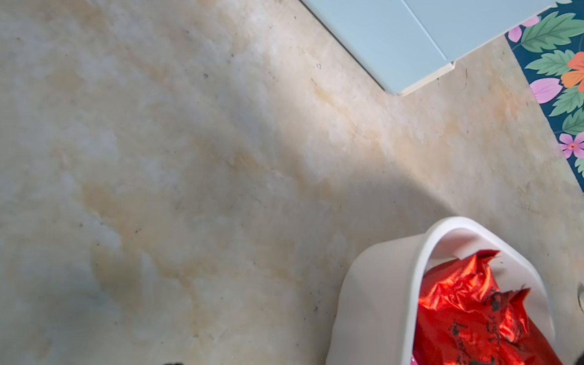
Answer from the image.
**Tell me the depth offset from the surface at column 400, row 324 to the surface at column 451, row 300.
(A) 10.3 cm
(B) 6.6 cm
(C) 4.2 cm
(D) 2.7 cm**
D

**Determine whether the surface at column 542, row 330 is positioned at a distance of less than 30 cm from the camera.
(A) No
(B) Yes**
B

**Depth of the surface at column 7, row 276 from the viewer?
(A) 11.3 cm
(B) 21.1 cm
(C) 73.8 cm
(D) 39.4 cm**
A

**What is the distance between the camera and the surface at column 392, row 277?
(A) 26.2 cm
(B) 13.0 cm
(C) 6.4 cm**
B

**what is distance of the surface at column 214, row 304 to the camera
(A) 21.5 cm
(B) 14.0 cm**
B

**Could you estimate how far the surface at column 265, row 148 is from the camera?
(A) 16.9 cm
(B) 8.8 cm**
A

